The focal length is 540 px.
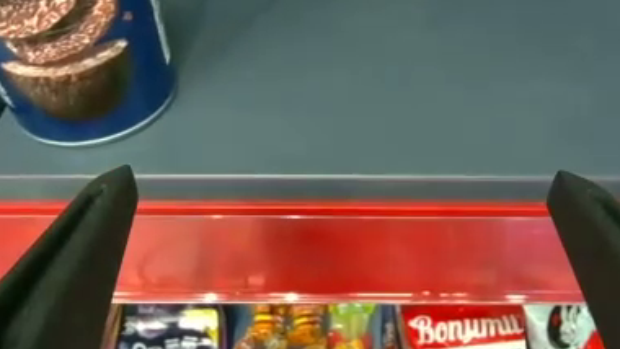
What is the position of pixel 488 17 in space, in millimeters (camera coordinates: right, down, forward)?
(83, -73, 254)

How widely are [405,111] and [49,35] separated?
12.6 centimetres

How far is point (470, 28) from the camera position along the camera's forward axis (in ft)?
0.813

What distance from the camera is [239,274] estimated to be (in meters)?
0.188

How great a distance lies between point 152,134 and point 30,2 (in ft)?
0.196

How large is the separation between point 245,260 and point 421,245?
6.2 cm

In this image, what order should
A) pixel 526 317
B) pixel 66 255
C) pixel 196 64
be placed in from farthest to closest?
1. pixel 526 317
2. pixel 196 64
3. pixel 66 255

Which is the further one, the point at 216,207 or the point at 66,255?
the point at 216,207

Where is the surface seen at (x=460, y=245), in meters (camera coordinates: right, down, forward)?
(0.052, 0.025, 0.183)

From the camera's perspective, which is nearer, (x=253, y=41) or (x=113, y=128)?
(x=113, y=128)

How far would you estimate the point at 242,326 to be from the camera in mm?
544

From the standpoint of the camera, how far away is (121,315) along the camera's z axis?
0.581 meters

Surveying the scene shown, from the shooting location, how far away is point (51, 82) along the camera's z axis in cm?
17.9

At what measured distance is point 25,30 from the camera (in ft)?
0.544

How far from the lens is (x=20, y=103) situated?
19.0cm

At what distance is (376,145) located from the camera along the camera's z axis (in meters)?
0.195

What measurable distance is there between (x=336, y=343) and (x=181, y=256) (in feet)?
1.242

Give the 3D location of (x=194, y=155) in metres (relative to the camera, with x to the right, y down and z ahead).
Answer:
(-0.041, -0.006, 0.192)

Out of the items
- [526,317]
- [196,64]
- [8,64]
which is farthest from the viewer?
[526,317]

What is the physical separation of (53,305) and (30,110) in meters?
0.129

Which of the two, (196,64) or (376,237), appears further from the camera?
(196,64)

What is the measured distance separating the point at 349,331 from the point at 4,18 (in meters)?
0.450

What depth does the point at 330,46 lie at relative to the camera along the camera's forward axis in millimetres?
240
